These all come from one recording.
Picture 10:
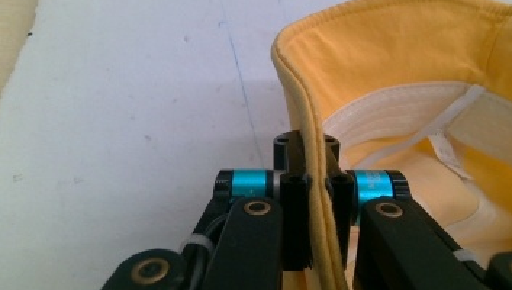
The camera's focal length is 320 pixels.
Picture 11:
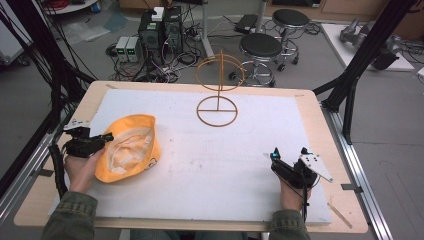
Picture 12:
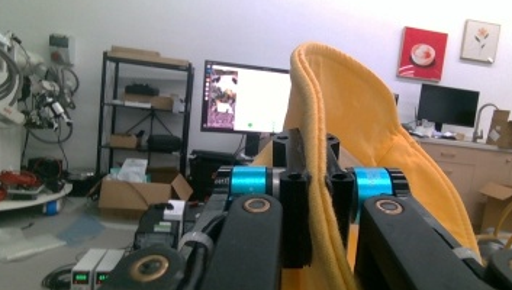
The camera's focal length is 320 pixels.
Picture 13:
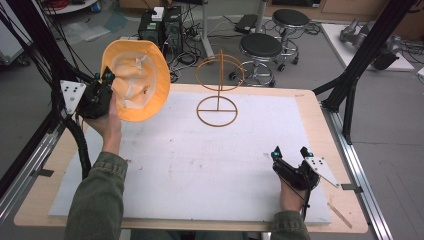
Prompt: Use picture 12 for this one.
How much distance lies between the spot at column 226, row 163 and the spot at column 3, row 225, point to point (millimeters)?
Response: 1540 mm.

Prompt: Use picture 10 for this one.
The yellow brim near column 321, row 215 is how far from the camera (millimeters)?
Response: 79 mm.

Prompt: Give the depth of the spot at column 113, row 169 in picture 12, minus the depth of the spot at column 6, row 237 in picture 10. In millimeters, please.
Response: 2403 mm.

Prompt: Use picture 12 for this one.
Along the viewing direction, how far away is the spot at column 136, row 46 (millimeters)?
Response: 2933 mm.

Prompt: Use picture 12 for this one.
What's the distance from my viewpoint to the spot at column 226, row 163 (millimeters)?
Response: 2724 mm.

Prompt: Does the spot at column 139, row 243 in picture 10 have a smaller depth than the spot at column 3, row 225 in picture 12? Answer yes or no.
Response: Yes.

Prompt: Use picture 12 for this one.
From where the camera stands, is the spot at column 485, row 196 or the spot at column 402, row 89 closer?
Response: The spot at column 485, row 196.

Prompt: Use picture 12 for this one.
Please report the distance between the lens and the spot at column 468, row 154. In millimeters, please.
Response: 2728 mm.

